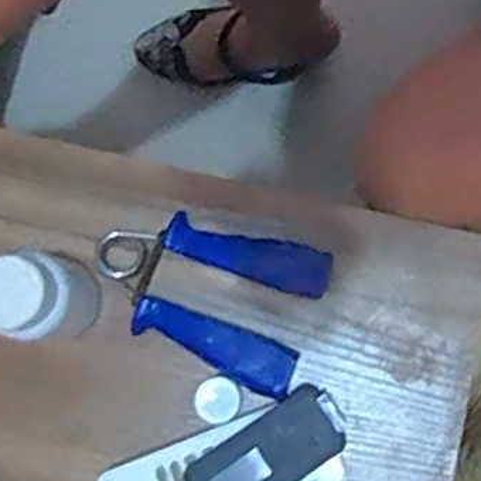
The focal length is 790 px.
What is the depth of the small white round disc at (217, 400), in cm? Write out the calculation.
Opposite edges: (217, 376), (217, 425)
Real size ≈ 2.8 cm
Size in pixels = 425 - 376 = 49 px
Distance = focal length * real size / size in pixels = 790 * 2.8 / 49 = 45.1 cm
